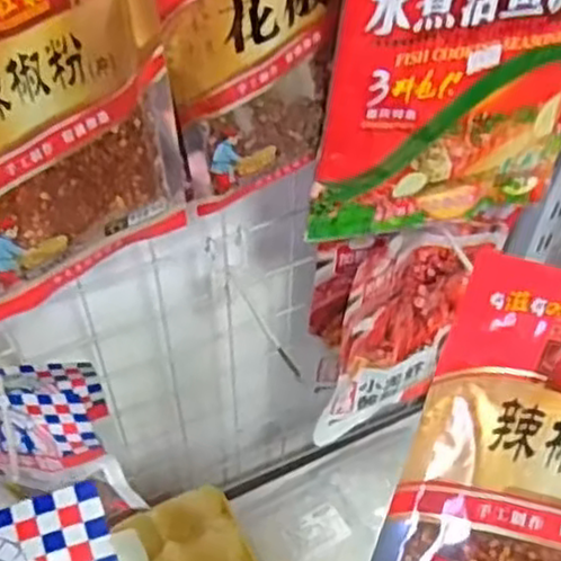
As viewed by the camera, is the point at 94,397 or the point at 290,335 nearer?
the point at 94,397

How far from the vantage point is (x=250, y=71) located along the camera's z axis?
0.433m

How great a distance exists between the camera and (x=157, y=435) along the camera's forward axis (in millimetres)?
760

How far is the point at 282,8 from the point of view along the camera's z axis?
0.420 meters

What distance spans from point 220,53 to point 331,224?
167 millimetres

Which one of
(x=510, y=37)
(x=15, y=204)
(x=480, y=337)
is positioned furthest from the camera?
(x=510, y=37)

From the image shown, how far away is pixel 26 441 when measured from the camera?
1.733 feet

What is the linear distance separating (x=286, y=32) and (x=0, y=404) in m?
0.291

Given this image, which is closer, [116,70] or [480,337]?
[480,337]

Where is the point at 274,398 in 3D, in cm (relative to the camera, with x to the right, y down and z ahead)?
(-0.7, 12.5, 82.0)

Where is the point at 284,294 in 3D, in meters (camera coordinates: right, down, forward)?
(0.002, 0.014, 0.705)

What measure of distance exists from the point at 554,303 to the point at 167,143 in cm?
22.0

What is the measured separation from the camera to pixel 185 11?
0.397m

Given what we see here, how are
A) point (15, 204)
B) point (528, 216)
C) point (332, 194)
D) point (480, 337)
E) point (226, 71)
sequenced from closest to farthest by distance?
point (480, 337) < point (15, 204) < point (226, 71) < point (332, 194) < point (528, 216)

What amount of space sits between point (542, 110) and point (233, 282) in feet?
0.807

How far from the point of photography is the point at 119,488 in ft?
1.957

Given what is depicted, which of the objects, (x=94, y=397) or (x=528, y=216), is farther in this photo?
(x=528, y=216)

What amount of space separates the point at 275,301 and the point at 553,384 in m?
0.406

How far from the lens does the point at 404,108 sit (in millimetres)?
489

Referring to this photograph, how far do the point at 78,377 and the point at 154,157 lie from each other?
18.9 cm

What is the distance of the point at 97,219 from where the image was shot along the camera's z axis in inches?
16.31

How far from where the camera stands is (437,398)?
1.061 ft

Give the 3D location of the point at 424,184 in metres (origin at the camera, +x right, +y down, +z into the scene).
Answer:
(0.093, -0.061, 0.538)
